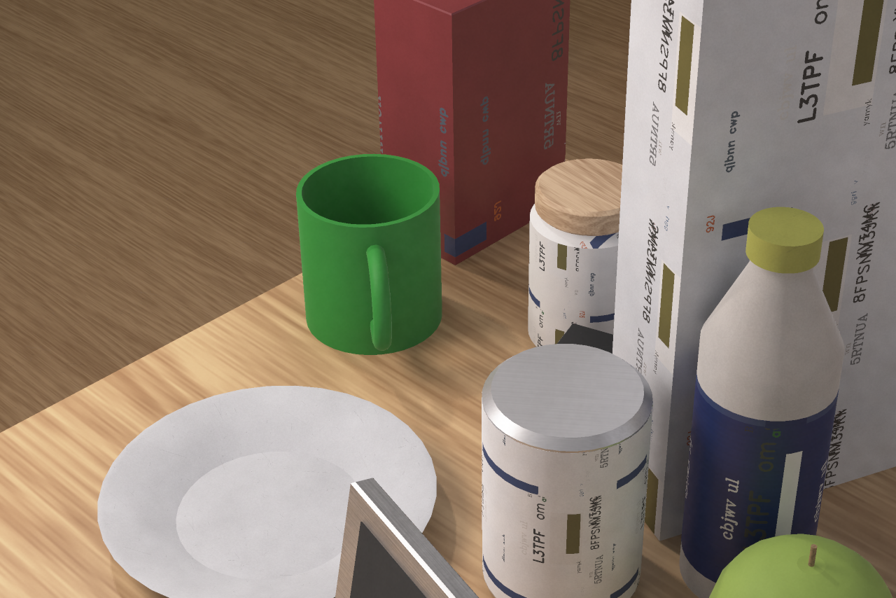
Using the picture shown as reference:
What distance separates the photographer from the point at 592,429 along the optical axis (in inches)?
26.33

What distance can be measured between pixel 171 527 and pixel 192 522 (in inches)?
0.40

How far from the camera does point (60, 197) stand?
2.615 metres

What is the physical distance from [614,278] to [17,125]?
2.164 m

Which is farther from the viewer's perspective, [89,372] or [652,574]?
[89,372]

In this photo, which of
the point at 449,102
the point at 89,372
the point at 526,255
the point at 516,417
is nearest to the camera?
the point at 516,417

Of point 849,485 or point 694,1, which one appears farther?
point 849,485

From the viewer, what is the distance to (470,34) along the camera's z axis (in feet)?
2.936

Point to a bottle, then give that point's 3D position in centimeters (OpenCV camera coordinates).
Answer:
[761,401], at (13.0, 4.2, 66.1)

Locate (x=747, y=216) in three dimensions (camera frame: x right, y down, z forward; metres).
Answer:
(0.127, -0.035, 0.680)

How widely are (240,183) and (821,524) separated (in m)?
1.960

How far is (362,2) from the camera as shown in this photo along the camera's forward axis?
322.6 centimetres

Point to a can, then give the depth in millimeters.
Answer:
[564,474], 671 millimeters

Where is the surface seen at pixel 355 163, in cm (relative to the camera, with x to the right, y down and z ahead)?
(-5.3, -7.7, 91.4)

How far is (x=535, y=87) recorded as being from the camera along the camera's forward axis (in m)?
0.958

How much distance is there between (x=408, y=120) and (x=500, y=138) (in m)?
0.056

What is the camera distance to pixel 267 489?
80.1 centimetres

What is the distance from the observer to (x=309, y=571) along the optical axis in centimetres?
75.1

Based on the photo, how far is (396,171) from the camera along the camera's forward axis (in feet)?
3.002
